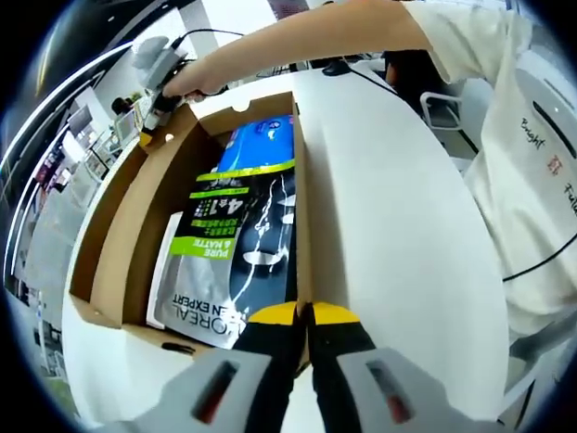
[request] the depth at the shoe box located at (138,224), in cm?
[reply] Approx. 15.5 cm
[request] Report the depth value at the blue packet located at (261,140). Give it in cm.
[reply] Approx. 22.1 cm
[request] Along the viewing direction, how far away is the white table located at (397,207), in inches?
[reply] Approx. 7.8 in
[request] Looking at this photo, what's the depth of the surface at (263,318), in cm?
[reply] Approx. 8.8 cm
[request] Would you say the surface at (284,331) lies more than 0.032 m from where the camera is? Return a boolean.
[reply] True
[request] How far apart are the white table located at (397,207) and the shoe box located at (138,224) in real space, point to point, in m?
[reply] Approx. 0.280 m
